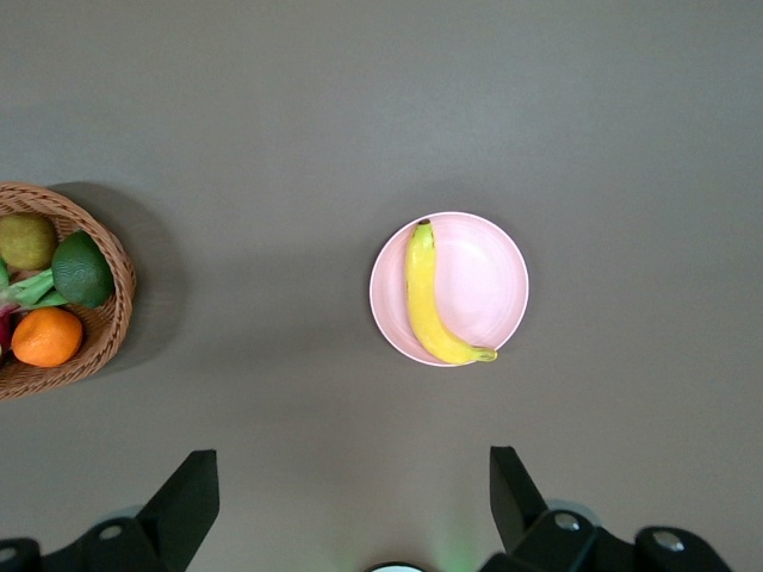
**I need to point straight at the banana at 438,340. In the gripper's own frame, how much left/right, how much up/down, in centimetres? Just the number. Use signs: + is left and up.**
[-8.2, -5.3]

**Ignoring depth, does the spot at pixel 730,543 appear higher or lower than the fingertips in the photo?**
lower

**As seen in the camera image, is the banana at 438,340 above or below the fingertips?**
above

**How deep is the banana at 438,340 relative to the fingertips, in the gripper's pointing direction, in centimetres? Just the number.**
40.7

